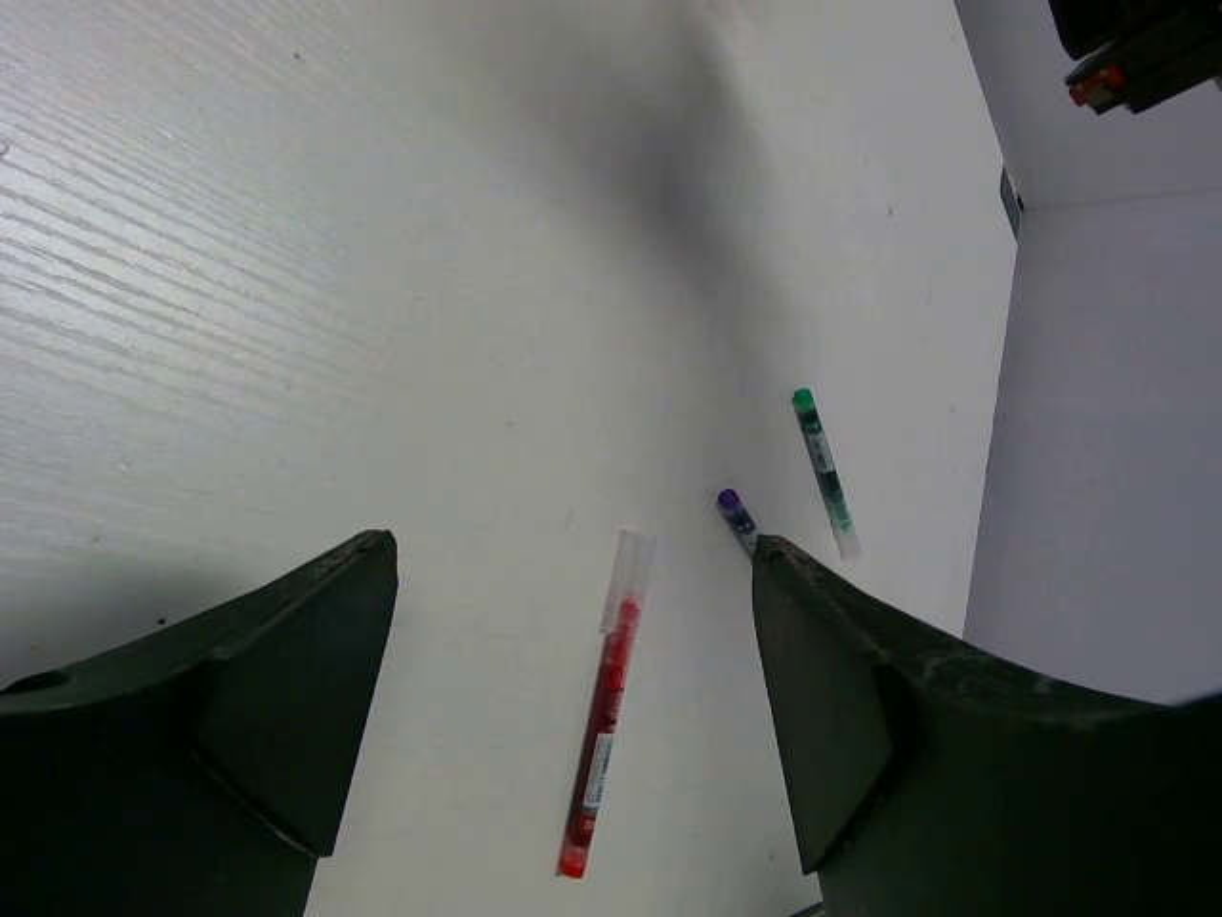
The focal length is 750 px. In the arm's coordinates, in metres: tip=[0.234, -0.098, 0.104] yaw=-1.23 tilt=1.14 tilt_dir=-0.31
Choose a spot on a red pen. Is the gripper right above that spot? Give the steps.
Red pen: at (634, 554)
Where the gripper would land: (310, 509)
Offset right in the picture ≈ 0.148 m
Offset up in the picture ≈ -0.035 m
Picture right, in the arm's axes = (cos(yaw), sin(yaw)) = (cos(-1.23), sin(-1.23)) = (0.334, -0.942)
Picture up, in the arm's axes = (-sin(yaw), cos(yaw)) = (0.942, 0.334)
Move = offset right × picture right + offset up × picture up = 0.148 × (0.334, -0.942) + (-0.035) × (0.942, 0.334) = (0.016, -0.151) m
Target = tip + move = (0.234, -0.098) + (0.016, -0.151) = (0.250, -0.249) m
Distance to move = √(0.016² + (-0.151)²) = 0.152 m
Lined up (within 0.02 m)? 0.152 ≥ 0.02, so no
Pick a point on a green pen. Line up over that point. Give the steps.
Green pen: at (804, 402)
Where the gripper would land: (310, 509)
Offset right in the picture ≈ 0.302 m
Offset up in the picture ≈ 0.030 m
Picture right, in the arm's axes = (cos(yaw), sin(yaw)) = (cos(-1.23), sin(-1.23)) = (0.334, -0.942)
Picture up, in the arm's axes = (-sin(yaw), cos(yaw)) = (0.942, 0.334)
Move = offset right × picture right + offset up × picture up = 0.302 × (0.334, -0.942) + 0.030 × (0.942, 0.334) = (0.129, -0.274) m
Target = tip + move = (0.234, -0.098) + (0.129, -0.274) = (0.363, -0.372) m
Distance to move = √(0.129² + (-0.274)²) = 0.303 m
Lined up before the move (within 0.02 m)? 0.303 ≥ 0.02, so no
